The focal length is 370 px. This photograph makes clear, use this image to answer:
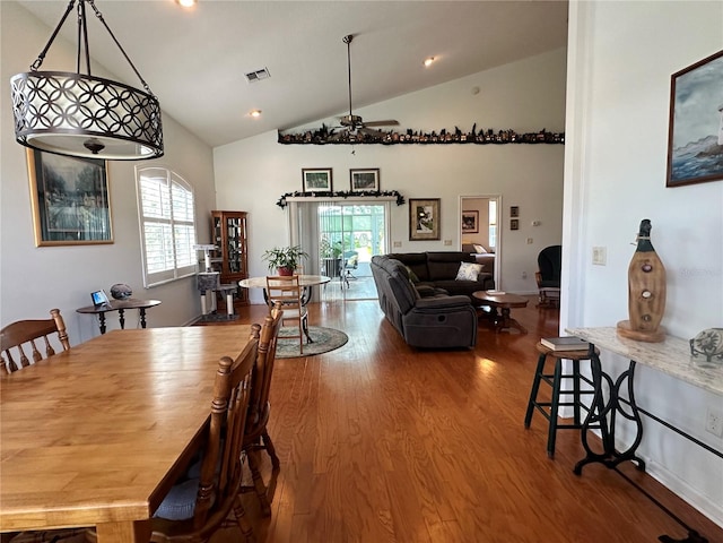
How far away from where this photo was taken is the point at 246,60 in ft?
13.2

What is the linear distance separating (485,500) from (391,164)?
6.22 meters

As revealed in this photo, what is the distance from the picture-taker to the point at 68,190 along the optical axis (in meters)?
3.10

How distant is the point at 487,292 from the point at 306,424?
3.68 m

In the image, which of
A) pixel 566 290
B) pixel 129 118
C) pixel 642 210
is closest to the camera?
pixel 129 118

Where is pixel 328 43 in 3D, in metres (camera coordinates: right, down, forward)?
(-0.38, -2.61, 4.20)

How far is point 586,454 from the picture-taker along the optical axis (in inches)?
81.4

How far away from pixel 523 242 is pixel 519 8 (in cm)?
415

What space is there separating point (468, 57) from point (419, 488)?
6.32 metres

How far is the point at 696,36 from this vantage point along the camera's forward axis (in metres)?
1.66

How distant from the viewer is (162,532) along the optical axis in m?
1.09

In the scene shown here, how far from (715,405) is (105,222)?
4.70 m

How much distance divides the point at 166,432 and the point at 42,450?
30 centimetres

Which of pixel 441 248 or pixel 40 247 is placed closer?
pixel 40 247

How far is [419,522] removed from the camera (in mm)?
1670

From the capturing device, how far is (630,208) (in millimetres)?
2029

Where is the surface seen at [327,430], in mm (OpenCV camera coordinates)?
(-232, 1068, 2461)

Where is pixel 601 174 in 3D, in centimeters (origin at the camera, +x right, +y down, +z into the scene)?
(146, -59, 222)

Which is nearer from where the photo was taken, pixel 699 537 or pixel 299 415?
pixel 699 537

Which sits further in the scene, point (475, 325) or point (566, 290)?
point (475, 325)

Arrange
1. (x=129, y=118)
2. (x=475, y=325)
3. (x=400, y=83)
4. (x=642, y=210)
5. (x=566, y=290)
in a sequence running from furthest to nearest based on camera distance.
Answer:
(x=400, y=83) → (x=475, y=325) → (x=566, y=290) → (x=642, y=210) → (x=129, y=118)

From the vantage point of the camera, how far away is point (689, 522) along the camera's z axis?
5.40 ft

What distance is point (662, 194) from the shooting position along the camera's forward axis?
1.85 meters
